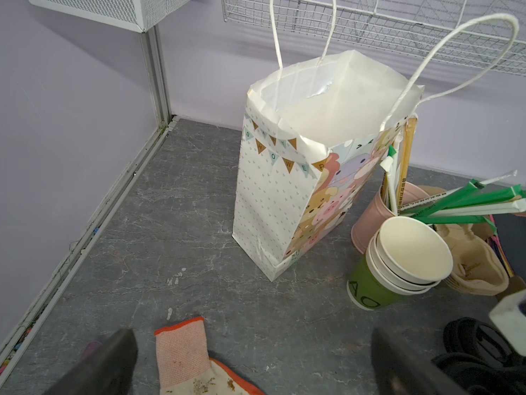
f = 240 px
In gripper-forward terms, how far away is the gift bag seen at column 274, row 189 from the tips? Reply in plain English.

For the fingertips to be even with the gift bag seen at column 274, row 189, the arm must advance 0.201 m.

In this wrist-cam shot, is the gift bag seen at column 274, row 189 on the left or the right side of the fingers? Reply in plain English.

Horizontally, the gift bag seen at column 274, row 189 is offset from the gripper to the right.

